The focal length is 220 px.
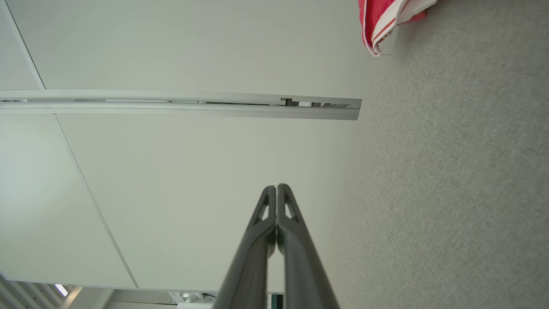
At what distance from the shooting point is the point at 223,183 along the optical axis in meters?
0.682

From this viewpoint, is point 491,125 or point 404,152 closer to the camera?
point 491,125

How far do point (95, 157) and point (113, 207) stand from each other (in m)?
0.202

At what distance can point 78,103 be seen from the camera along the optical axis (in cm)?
55.8

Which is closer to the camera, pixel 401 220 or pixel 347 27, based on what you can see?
pixel 401 220

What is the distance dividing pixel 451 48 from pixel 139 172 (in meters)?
0.770

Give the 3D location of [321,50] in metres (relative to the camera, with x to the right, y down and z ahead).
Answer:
(0.115, -0.255, 0.522)

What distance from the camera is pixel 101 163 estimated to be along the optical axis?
2.126ft

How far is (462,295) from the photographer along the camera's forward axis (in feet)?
0.491

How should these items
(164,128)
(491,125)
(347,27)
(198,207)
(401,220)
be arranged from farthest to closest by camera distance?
(198,207) → (164,128) → (347,27) → (401,220) → (491,125)

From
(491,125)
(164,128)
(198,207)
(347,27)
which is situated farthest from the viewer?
(198,207)

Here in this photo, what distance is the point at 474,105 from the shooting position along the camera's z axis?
148mm

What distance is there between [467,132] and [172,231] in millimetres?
856

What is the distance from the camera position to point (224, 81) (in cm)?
56.0

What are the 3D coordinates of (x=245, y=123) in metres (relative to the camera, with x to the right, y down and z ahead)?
(-0.081, -0.087, 0.605)

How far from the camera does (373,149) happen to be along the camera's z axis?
0.312m

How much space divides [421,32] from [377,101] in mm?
106

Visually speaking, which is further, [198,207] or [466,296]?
[198,207]

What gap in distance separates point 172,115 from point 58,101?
1.004ft

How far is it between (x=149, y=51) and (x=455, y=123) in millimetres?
612

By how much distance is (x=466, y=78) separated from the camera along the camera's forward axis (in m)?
0.155

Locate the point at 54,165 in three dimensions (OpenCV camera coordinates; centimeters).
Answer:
(-69.4, 3.6, 65.1)

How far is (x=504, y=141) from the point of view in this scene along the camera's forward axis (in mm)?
126
